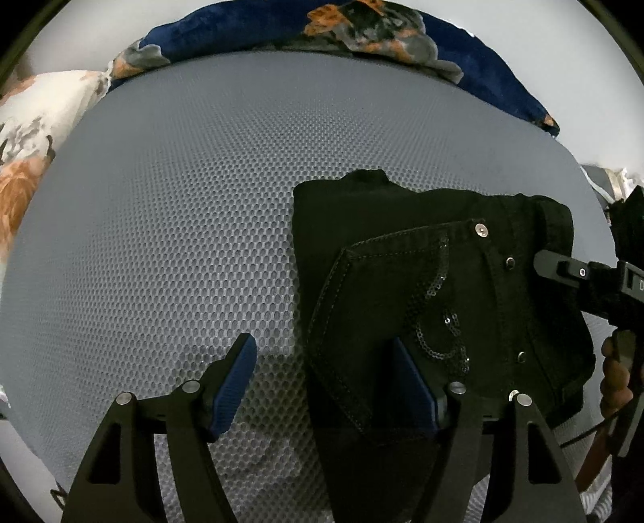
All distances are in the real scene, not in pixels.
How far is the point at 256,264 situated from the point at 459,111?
0.365 m

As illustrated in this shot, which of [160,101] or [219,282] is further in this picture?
[160,101]

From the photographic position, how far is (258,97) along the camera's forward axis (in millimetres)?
233

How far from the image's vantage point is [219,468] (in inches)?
4.42

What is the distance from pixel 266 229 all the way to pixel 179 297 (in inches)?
3.02

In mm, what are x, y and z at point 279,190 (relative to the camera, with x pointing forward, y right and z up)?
(184, -33, 62)

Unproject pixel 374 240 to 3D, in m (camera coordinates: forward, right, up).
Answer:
(0.140, 0.030, 0.018)

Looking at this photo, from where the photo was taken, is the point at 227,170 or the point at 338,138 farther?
the point at 338,138

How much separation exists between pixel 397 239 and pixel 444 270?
0.033m

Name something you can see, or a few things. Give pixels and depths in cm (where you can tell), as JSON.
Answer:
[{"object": "black pants", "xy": [435, 281], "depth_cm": 13.0}, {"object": "dark blue floral blanket", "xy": [362, 28]}, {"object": "grey mesh mattress", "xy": [201, 200]}, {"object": "white floral pillow", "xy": [24, 133]}]

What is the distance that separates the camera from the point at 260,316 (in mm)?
151

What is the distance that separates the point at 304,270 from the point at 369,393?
0.253 ft

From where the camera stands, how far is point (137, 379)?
0.123 m

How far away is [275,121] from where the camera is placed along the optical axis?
21.8 centimetres

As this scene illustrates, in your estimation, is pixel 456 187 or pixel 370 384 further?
pixel 456 187

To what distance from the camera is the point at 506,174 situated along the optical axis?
24.1cm

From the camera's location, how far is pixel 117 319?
0.443 feet

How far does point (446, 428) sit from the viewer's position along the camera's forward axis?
60mm
